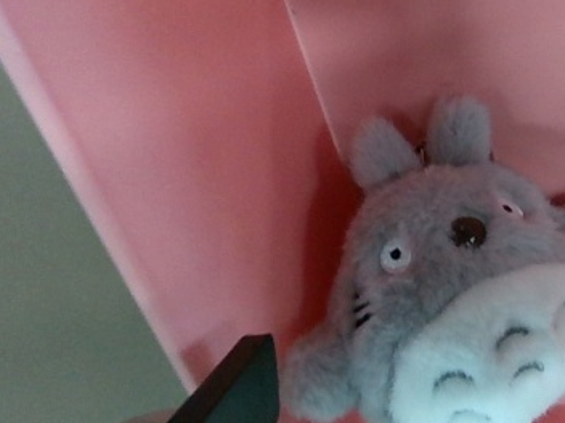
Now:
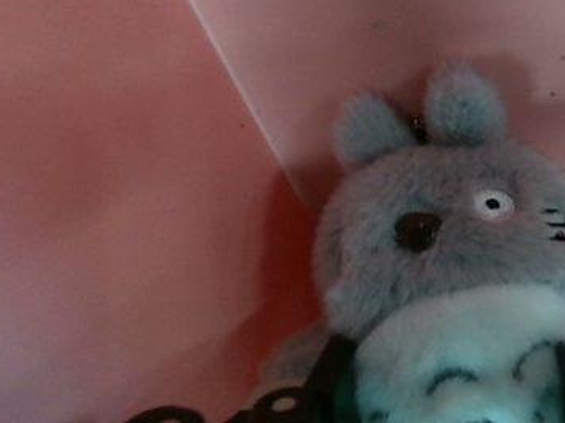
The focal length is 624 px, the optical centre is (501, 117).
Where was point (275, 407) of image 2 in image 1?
on the gripper
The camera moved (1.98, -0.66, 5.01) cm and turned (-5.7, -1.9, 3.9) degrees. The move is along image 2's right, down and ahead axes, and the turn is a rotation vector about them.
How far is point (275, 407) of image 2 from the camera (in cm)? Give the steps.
Match in image 1: it moves with the camera, so can't triangulate
Depth ≈ 11.3 cm
